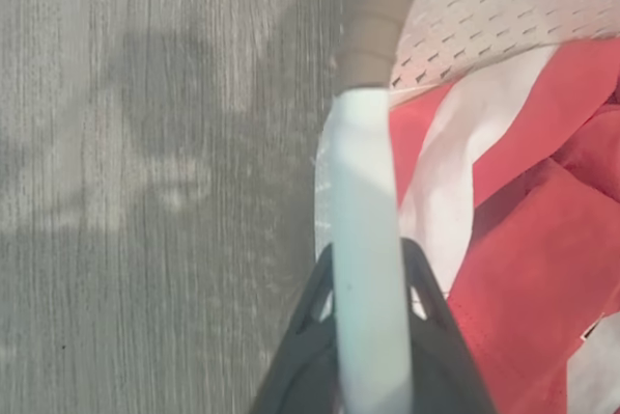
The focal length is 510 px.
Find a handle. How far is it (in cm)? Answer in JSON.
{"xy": [370, 195], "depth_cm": 8.0}
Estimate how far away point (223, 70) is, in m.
0.221
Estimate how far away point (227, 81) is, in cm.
22.2
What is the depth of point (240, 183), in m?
0.224
